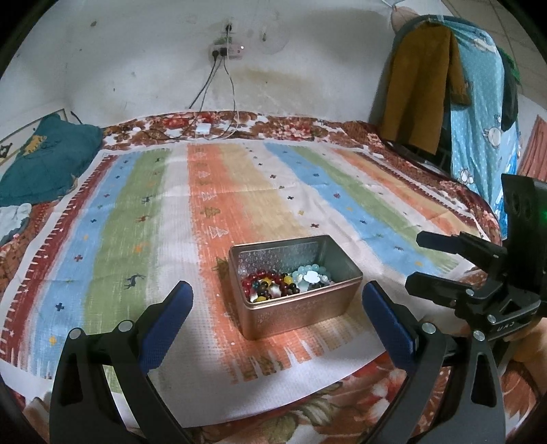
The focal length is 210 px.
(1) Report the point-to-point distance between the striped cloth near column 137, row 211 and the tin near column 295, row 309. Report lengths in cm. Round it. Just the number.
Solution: 37
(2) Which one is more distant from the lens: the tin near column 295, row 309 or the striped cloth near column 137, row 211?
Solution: striped cloth
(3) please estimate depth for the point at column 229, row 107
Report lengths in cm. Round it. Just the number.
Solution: 103
